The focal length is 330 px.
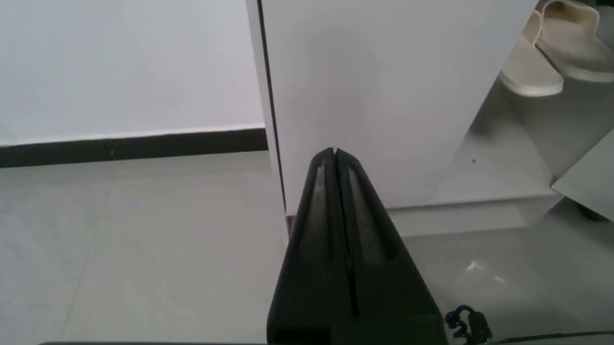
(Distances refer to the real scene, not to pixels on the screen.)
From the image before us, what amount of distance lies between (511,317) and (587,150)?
1.117 feet

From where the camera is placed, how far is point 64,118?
2.318 ft

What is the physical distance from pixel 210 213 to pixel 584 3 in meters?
0.77

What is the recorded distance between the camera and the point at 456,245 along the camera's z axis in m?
0.71

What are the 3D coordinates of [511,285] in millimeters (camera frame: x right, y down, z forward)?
(418, 232, 666)

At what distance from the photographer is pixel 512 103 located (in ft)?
2.29

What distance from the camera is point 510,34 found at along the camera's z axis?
33.7 centimetres

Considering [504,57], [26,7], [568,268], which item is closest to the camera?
[504,57]

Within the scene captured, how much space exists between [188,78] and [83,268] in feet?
1.47

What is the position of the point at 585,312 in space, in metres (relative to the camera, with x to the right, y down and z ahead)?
(0.547, 0.275, 0.638)

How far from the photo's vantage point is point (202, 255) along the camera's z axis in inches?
27.17

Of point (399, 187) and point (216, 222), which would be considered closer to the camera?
point (399, 187)

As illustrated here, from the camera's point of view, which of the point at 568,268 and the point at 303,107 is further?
the point at 568,268

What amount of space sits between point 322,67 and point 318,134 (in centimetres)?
10.1

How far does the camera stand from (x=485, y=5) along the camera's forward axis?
12.25 inches

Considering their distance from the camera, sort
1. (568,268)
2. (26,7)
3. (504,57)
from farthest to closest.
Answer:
(568,268) > (26,7) > (504,57)

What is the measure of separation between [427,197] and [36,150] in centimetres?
86.2

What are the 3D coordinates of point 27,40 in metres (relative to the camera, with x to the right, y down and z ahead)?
(-0.495, -0.233, 0.576)

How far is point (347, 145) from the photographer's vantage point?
1.475ft

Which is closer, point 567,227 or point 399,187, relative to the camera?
point 399,187

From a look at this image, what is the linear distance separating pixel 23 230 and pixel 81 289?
0.21 metres

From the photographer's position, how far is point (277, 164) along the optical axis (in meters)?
0.46

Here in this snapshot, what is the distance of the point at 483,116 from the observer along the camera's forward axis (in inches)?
26.92
